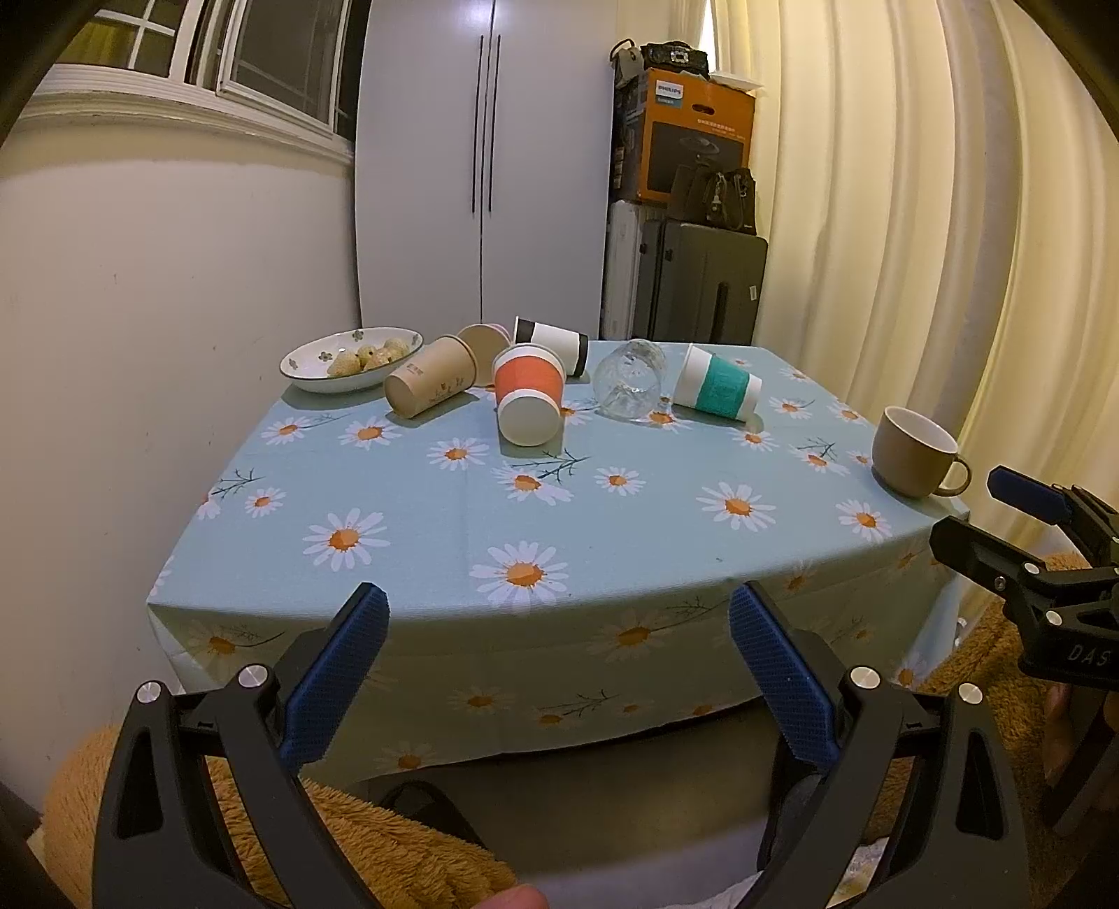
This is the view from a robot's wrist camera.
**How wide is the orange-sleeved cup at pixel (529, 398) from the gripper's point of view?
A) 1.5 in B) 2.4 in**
B)

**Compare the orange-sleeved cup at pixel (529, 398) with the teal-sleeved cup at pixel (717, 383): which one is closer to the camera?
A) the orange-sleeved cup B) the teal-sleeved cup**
A)

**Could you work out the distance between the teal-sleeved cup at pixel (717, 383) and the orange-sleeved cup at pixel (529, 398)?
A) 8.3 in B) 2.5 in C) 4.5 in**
A)

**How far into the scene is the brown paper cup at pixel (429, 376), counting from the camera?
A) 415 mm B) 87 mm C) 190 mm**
A)

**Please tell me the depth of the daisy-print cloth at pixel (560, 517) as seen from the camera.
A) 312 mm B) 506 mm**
A)

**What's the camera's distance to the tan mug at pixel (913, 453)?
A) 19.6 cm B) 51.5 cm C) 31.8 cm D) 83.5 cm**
C)

